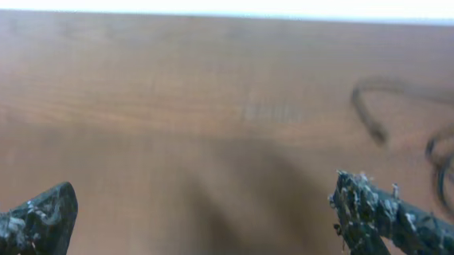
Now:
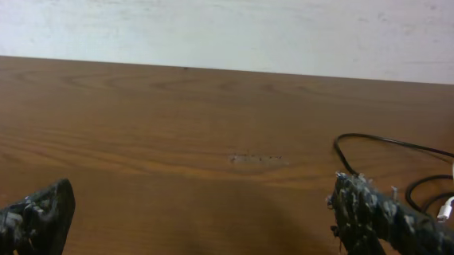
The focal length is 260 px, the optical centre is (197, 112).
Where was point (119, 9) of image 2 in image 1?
out of view
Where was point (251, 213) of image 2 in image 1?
[263, 173]
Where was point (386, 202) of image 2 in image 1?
on the gripper
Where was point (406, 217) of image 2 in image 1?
on the gripper
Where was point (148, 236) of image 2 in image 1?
[158, 197]
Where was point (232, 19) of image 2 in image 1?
out of view
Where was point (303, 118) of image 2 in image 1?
[320, 68]
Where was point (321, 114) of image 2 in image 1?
[340, 63]
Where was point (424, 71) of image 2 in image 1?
out of view
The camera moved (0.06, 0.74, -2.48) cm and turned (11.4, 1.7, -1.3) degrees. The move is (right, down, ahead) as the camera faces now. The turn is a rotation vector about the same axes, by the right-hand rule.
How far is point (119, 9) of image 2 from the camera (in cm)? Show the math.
Match in image 1: out of view, so can't triangulate
Depth by eye ≈ 55.0 cm
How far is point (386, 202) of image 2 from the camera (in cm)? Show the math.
Match in image 1: it moves with the camera, so can't triangulate
Depth by eye ≈ 7.2 cm
